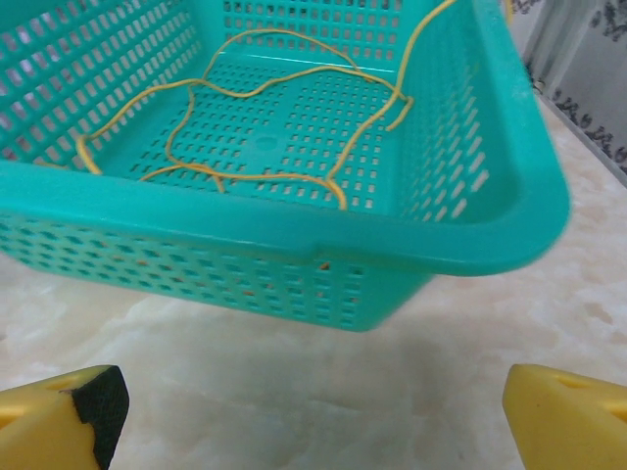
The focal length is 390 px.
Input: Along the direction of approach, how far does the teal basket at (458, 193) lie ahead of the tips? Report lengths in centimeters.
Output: Roughly 7.3 cm.
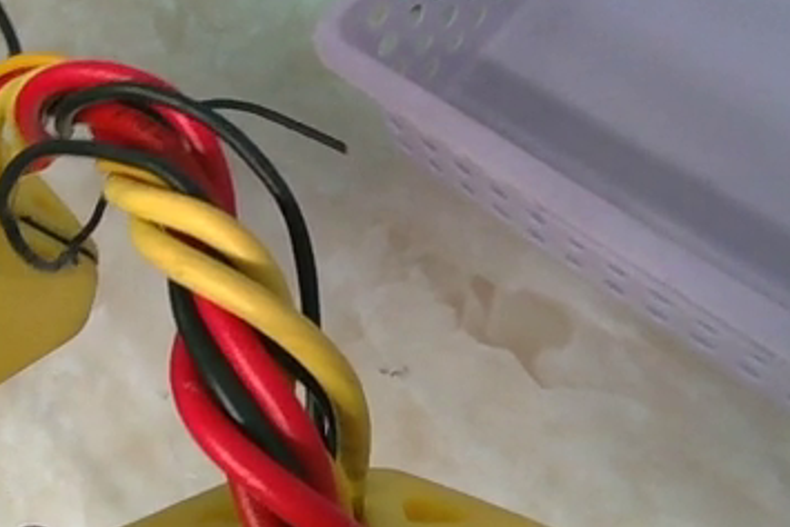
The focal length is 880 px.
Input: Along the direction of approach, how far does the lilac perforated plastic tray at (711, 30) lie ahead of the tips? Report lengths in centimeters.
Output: Roughly 25.6 cm.
